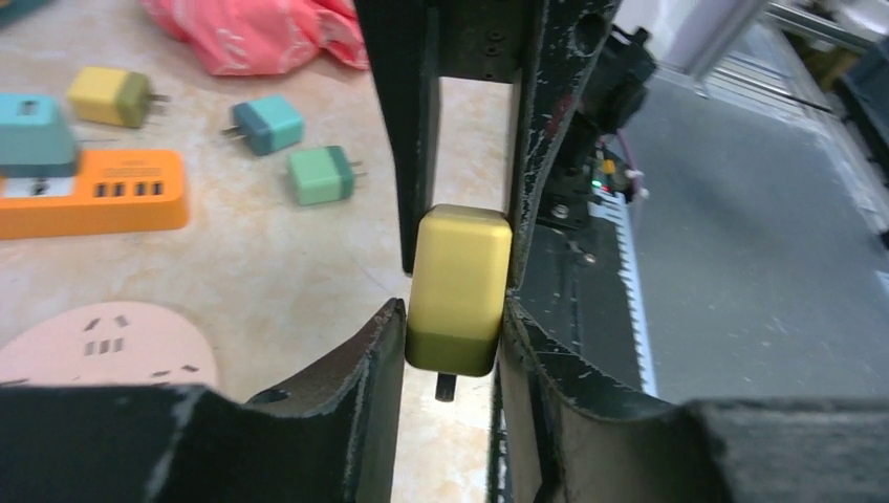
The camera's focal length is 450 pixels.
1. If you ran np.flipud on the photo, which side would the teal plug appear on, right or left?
Left
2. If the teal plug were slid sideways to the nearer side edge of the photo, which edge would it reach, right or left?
Left
